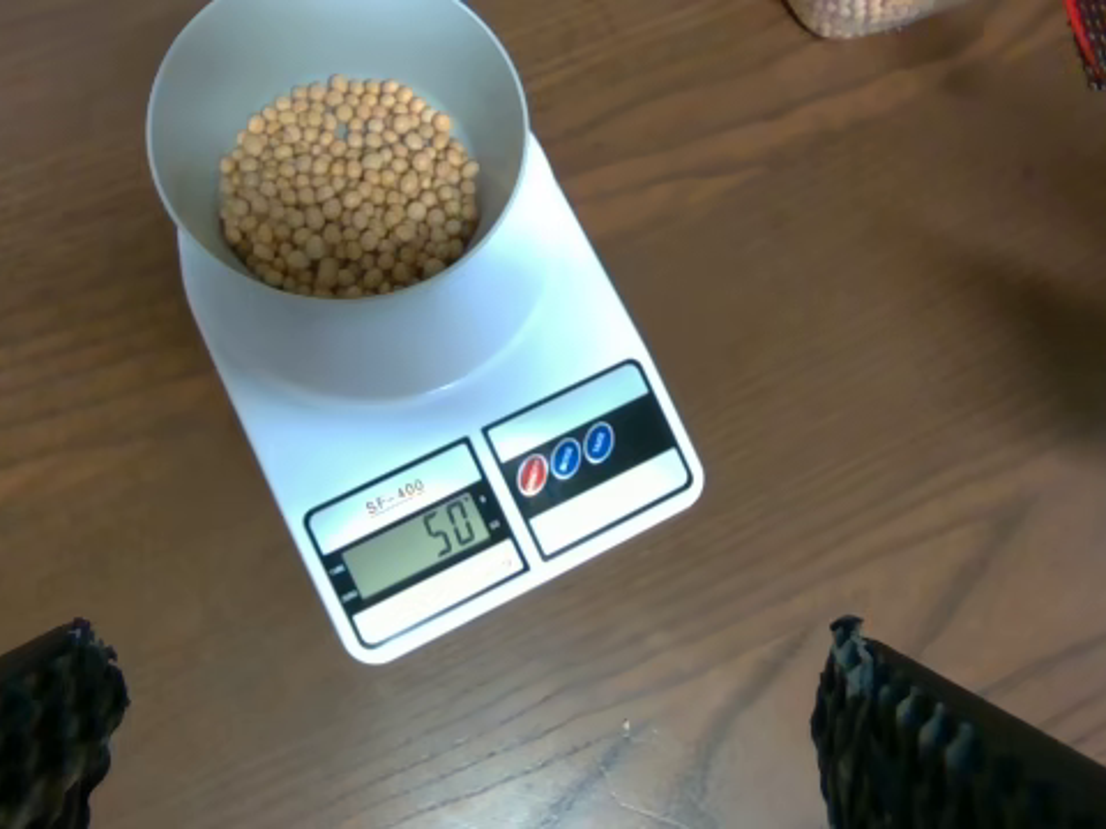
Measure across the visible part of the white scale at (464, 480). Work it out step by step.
Actual size ≈ 15.1 cm
Opposite edges: (258, 459), (613, 294)
Apparent size = √((613 − 258)² + (459 − 294)²) = 391 px
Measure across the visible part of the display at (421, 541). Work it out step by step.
Actual size ≈ 5.2 cm
Opposite edges: (353, 574), (480, 514)
Apparent size = √((480 − 353)² + (574 − 514)²) = 140 px
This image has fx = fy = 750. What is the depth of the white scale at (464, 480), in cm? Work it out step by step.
Depth = focal length × actual size ÷ apparent size = 750 × 15.1 ÷ 391 = 29.0 cm
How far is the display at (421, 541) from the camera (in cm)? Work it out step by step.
Depth = focal length × actual size ÷ apparent size = 750 × 5.2 ÷ 140 = 27.9 cm
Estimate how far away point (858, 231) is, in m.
0.338
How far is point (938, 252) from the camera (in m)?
0.339
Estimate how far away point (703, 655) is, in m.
0.296
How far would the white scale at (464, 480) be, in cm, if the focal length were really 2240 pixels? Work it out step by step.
Depth = focal length × actual size ÷ apparent size = 2240 × 15.1 ÷ 391 = 86.5 cm
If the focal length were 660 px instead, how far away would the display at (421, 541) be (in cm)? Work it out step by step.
Depth = focal length × actual size ÷ apparent size = 660 × 5.2 ÷ 140 = 24.5 cm
